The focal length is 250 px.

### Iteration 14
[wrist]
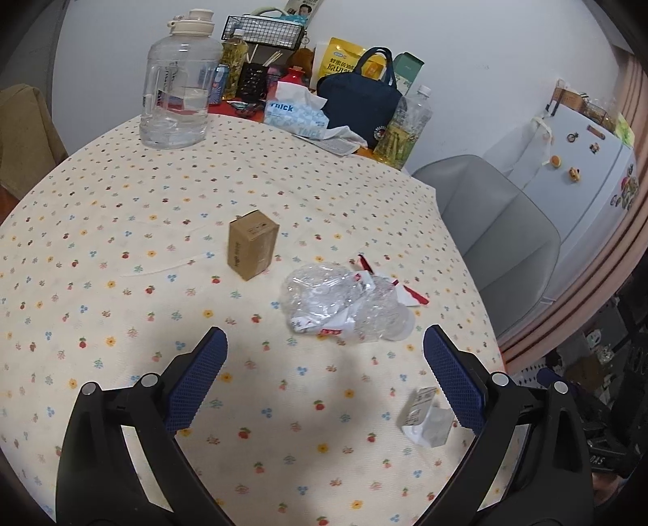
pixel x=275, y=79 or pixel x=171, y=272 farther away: pixel x=275, y=79
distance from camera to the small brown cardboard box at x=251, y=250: 18.0 centimetres

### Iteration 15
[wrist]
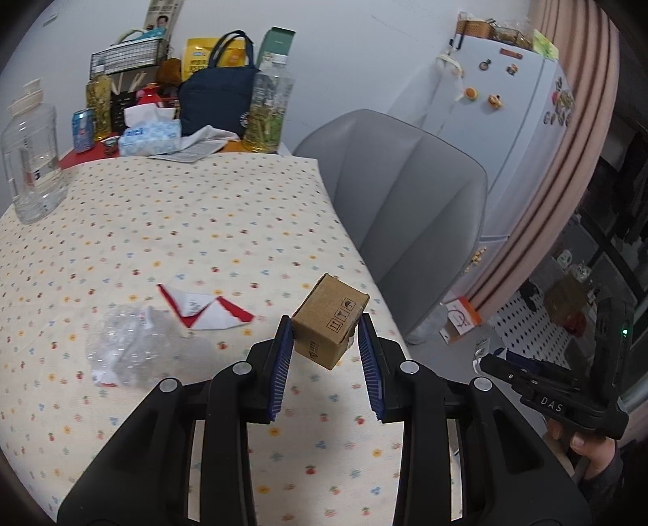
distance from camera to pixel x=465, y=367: 108.5 centimetres
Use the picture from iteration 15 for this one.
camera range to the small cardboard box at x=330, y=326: 11.2 centimetres
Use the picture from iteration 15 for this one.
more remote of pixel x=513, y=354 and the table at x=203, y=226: the table at x=203, y=226
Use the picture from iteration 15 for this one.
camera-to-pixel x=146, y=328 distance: 16.8 centimetres
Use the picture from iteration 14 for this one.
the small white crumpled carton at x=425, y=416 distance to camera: 16.0 centimetres
